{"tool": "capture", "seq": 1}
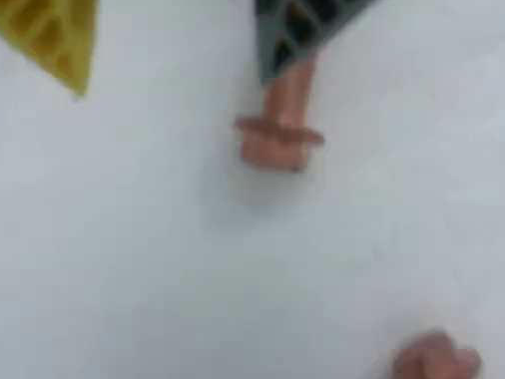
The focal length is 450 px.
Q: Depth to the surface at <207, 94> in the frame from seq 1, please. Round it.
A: Approx. 23 centimetres
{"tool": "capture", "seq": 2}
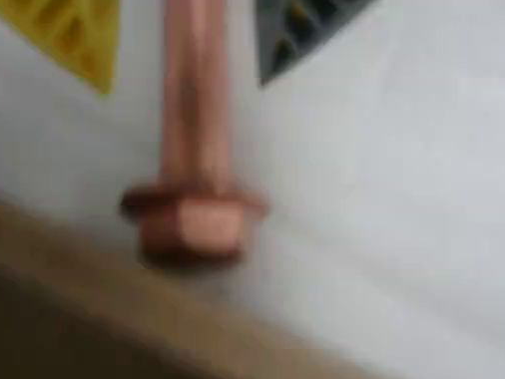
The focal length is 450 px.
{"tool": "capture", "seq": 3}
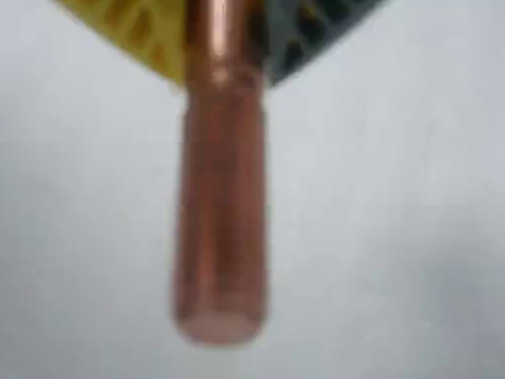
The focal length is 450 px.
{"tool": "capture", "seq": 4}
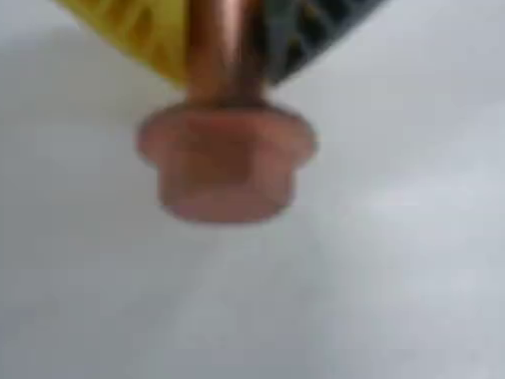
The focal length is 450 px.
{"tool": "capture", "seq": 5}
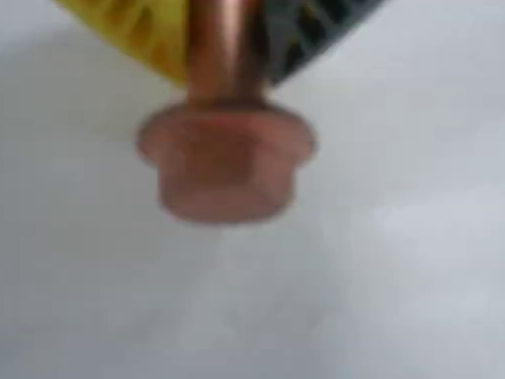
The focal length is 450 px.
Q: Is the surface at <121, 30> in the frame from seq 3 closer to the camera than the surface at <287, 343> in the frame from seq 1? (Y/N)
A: Y
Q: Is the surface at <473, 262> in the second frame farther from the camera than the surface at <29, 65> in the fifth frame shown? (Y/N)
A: Y
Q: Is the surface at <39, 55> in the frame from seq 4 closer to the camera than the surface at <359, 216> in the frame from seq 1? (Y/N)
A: Y
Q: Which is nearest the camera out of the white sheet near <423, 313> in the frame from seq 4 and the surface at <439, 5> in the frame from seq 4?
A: The surface at <439, 5> in the frame from seq 4
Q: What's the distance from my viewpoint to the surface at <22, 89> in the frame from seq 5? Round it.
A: Approx. 14 centimetres
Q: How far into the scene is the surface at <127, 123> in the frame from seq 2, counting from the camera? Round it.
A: Approx. 15 centimetres
